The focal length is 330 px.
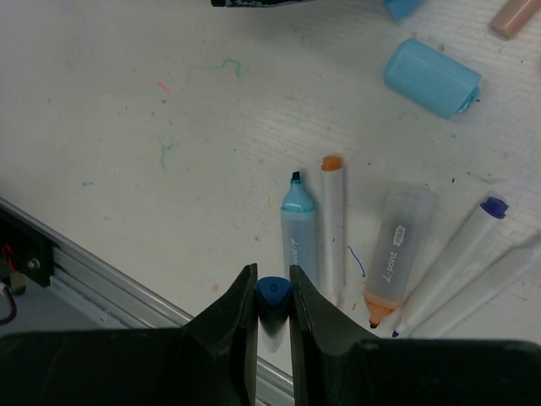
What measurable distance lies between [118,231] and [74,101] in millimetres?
123

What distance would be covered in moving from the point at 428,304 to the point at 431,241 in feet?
0.13

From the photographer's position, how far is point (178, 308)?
322 mm

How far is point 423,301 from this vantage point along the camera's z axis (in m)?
0.20

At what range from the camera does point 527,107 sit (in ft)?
0.51

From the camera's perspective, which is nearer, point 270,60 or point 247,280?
point 247,280

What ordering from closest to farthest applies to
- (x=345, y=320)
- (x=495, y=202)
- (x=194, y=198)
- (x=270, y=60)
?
(x=345, y=320) < (x=495, y=202) < (x=270, y=60) < (x=194, y=198)

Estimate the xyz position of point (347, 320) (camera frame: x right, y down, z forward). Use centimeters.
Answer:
(1.8, 2.9, 8.6)

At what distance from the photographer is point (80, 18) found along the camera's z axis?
25.1cm

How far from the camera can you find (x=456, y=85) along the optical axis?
0.494 ft

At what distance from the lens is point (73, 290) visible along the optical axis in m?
0.39

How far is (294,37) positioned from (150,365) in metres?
0.20

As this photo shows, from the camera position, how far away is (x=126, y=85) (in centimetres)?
25.5

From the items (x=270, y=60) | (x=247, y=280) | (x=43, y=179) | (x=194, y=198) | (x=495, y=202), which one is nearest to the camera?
(x=247, y=280)

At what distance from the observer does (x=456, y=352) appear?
3.2 centimetres

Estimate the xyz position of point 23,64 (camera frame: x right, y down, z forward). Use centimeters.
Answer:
(-22.9, -13.0, 29.7)

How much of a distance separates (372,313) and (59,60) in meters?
0.32

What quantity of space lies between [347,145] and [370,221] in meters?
0.05

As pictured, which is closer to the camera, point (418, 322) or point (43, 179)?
point (418, 322)

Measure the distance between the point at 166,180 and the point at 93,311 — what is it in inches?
8.68

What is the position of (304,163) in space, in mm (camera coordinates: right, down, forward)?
(18, -29, 215)

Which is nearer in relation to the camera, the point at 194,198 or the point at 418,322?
the point at 418,322

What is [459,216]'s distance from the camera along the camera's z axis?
0.610 ft
